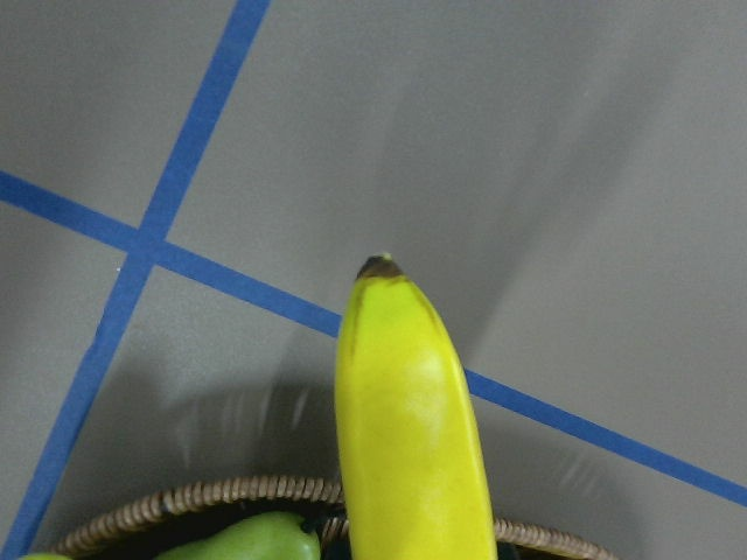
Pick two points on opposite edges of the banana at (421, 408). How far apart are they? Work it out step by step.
Physical size ≈ 3.3 cm
Edges: (336, 421), (469, 402)
Apparent size = sqrt((469 - 336)^2 + (421 - 402)^2) = 134 px
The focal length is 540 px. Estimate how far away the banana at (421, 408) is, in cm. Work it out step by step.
Distance from the camera = focal length * physical size / apparent size = 540 * 3.3 / 134 = 13.3 cm
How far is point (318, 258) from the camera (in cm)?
21.6
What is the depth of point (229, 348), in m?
0.221
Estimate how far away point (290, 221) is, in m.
0.210
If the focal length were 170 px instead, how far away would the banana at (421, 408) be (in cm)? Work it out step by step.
Distance from the camera = focal length * physical size / apparent size = 170 * 3.3 / 134 = 4.2 cm
